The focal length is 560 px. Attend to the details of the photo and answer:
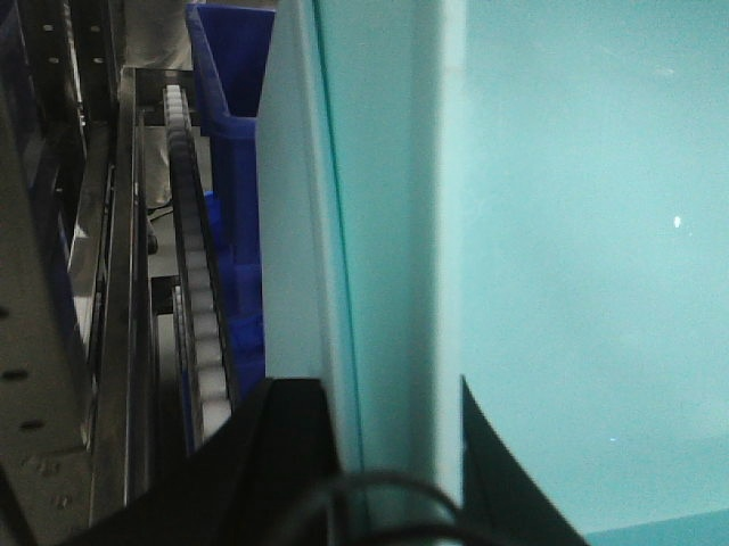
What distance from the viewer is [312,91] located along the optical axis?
12.4cm

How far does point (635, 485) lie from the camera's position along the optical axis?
0.214m

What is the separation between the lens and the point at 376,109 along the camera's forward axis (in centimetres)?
9.3

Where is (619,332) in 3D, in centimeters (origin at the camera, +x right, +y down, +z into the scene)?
(9.9, 3.2, 21.1)

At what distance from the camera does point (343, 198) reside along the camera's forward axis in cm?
10.8

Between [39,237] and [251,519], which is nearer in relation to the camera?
[251,519]

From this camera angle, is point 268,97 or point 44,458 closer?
point 268,97

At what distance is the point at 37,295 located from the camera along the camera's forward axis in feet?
0.894

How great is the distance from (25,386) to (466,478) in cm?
30.1

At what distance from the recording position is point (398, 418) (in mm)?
81

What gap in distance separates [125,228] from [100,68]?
34.8cm

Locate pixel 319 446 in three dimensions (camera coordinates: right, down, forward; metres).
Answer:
(-0.005, 0.030, 0.086)

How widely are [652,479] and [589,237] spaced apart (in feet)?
0.315

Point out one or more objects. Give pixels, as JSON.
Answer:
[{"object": "dark crate", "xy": [234, 68]}]

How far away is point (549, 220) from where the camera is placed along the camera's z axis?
19.9 cm

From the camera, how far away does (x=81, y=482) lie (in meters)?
0.358

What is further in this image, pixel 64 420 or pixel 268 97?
pixel 64 420
